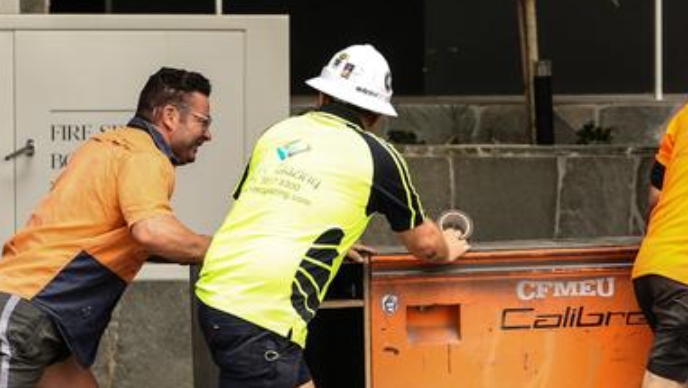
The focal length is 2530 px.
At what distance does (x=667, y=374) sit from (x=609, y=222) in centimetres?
493

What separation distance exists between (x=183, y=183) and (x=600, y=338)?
16.1ft

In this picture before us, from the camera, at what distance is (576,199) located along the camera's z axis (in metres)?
13.4

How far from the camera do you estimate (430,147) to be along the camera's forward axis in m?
13.3

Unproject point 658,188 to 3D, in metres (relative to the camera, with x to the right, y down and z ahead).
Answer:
(1.13, -0.02, 9.12)

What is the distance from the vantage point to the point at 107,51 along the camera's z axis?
13506mm

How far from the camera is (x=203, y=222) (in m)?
13.4

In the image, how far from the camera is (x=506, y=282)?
8.75 metres

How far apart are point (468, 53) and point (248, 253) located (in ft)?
24.9

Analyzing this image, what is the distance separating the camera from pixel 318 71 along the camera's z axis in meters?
15.8

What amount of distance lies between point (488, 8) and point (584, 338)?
23.5 ft

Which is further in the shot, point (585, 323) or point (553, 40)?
point (553, 40)

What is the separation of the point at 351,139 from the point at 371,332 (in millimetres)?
688

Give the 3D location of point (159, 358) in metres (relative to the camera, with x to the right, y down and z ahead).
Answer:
(-0.97, 0.86, 13.30)

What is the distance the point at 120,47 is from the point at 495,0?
10.4 feet

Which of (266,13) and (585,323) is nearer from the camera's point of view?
(585,323)

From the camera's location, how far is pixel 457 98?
15.4 m

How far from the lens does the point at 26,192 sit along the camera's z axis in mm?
13432

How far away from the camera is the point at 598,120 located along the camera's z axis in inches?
587

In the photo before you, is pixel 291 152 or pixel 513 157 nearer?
pixel 291 152

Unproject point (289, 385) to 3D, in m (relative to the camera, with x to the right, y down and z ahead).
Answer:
(-0.18, 0.63, 8.38)
